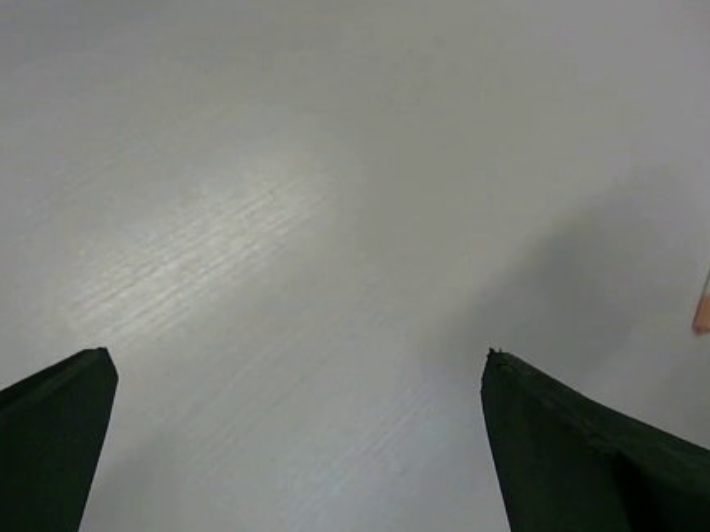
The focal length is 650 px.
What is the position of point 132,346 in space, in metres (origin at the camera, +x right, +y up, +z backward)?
(-0.104, -0.038, -0.295)

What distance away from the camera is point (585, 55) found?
506 mm

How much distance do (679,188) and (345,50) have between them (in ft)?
1.03

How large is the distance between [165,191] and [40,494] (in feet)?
0.74

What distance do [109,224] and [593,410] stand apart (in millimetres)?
253

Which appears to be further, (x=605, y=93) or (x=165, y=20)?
(x=605, y=93)

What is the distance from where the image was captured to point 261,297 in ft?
1.09

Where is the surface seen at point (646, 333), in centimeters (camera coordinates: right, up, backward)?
(21.5, -5.0, -48.5)

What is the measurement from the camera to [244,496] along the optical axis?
1.015ft

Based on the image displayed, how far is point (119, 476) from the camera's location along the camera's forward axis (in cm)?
28.2

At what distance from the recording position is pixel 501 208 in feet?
1.42

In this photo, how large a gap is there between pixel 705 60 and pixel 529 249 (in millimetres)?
303

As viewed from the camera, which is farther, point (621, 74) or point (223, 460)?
point (621, 74)

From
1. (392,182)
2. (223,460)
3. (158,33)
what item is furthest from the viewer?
(392,182)

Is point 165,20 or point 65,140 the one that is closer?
point 65,140

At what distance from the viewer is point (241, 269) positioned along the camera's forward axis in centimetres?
33.0

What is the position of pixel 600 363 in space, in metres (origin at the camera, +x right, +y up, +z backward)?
(0.170, -0.068, -0.455)

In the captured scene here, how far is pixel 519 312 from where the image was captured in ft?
1.39

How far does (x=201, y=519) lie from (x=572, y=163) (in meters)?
0.35

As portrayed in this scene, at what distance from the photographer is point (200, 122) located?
33.3 cm

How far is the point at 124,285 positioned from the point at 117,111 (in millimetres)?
86

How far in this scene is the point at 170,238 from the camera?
31.4 centimetres

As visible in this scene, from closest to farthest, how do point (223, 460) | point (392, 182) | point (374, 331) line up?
point (223, 460) → point (374, 331) → point (392, 182)
